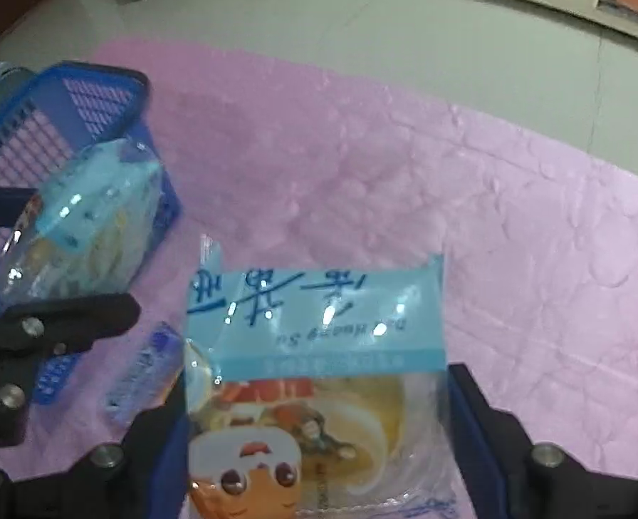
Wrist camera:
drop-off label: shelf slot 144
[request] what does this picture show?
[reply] black gripper fingers around a clear and light blue food packet with a cartoon face on it, over a pink quilted-looking surface with a blue basket and another packet off to the left.
[request] At what distance from the camera does the matching pack at column 317, row 364 appear, in cm? Reply in plain English.
[reply] The depth is 10.6 cm.
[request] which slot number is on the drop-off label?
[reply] the label says slot 144.
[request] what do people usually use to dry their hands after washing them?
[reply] a towel
[request] what is distance between pixel column 318, row 103 and the matching pack at column 317, row 364
I need it in cm. Reply in plain English.
[reply] It's about 34.9 cm.
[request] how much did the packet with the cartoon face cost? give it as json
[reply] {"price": null, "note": "can't tell from the photo"}
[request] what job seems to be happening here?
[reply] it looks like packaged food is being picked up and maybe moved to or from a basket.
